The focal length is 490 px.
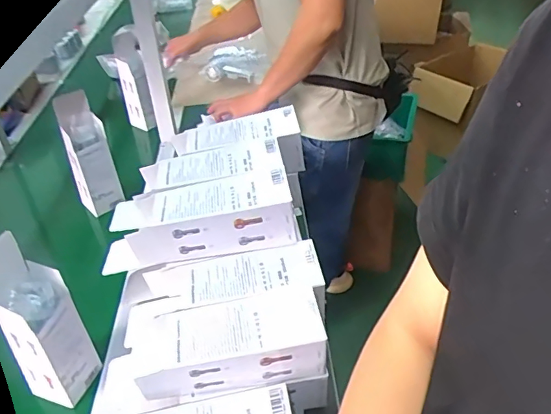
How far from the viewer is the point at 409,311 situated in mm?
382

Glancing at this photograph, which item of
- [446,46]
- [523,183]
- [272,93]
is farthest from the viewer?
[446,46]

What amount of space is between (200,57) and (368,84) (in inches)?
19.82

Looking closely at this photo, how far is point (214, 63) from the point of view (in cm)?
139.5

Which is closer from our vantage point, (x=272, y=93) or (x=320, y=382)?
(x=320, y=382)

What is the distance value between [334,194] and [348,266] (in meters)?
0.43

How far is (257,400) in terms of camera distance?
0.51 metres

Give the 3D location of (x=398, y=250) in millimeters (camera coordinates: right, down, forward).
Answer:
(464, 165, 1852)

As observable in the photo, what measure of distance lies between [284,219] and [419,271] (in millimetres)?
220

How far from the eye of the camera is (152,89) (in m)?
1.24

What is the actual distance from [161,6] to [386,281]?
1281mm

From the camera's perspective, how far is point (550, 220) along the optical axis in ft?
0.73

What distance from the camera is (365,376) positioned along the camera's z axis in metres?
0.40

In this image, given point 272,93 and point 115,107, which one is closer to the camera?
point 272,93

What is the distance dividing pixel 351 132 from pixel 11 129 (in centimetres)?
84.8

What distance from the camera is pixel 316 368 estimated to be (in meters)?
0.52

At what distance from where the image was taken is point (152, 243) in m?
0.56

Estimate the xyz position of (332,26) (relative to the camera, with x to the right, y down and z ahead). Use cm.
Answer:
(11.7, -36.7, 100.1)

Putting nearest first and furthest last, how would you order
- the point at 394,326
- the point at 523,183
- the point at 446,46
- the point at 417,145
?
1. the point at 523,183
2. the point at 394,326
3. the point at 417,145
4. the point at 446,46

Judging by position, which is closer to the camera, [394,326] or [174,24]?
[394,326]

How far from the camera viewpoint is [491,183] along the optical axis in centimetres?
26.9

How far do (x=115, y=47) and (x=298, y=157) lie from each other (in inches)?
34.94

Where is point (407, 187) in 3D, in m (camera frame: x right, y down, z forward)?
(0.630, -0.091, 2.343)
